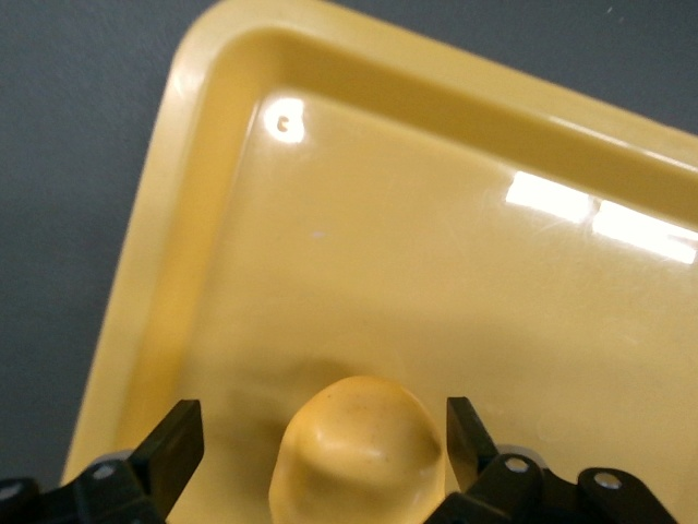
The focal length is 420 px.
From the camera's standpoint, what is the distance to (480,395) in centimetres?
19.6

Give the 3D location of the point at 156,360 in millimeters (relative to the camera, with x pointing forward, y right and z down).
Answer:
(171, -80, 38)

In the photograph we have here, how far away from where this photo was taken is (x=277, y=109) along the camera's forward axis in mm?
175

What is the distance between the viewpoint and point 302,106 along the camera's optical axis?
0.575 ft

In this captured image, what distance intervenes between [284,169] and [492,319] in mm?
114

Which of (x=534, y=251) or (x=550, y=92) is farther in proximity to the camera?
(x=534, y=251)

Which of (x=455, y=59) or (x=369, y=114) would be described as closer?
(x=455, y=59)

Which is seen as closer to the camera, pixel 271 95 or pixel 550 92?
pixel 550 92

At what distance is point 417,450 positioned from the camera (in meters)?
0.16

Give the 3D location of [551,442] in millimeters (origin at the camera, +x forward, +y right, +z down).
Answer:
(202, 96, 85)

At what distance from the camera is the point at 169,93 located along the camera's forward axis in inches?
5.79

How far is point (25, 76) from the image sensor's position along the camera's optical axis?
6.70 inches

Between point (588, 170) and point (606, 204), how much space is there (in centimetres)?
2.5

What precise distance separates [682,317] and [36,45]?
30.6cm

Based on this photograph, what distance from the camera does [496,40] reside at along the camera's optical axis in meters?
0.18

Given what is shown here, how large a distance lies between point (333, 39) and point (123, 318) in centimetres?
12.6

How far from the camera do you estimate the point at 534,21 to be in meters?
0.18

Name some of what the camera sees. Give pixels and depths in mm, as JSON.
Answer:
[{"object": "yellow-tan potato", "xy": [360, 448], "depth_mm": 156}, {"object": "tray", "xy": [436, 241], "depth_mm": 185}]
